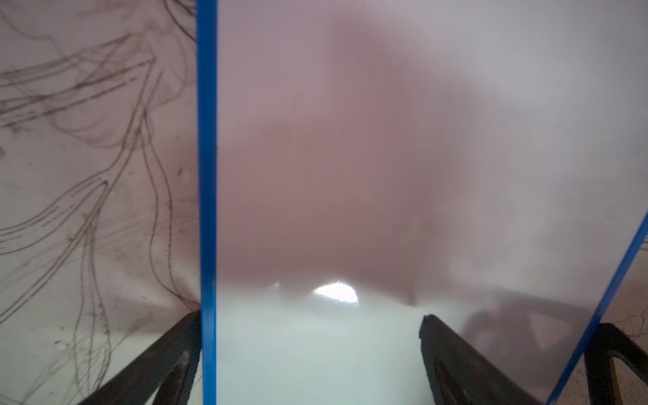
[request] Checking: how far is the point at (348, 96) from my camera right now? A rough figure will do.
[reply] 8cm.
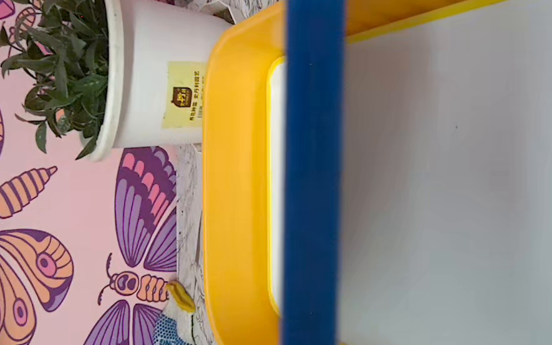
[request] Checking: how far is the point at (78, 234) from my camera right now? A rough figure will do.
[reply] 57cm.
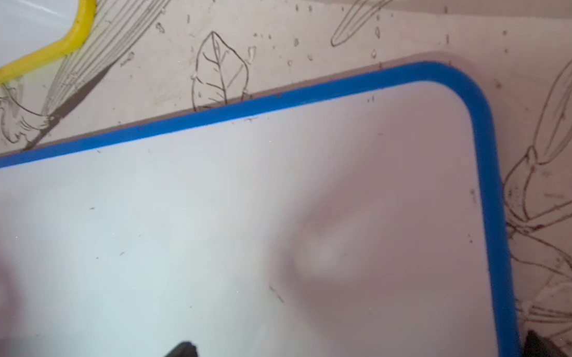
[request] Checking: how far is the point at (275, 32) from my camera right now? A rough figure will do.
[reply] 14cm.
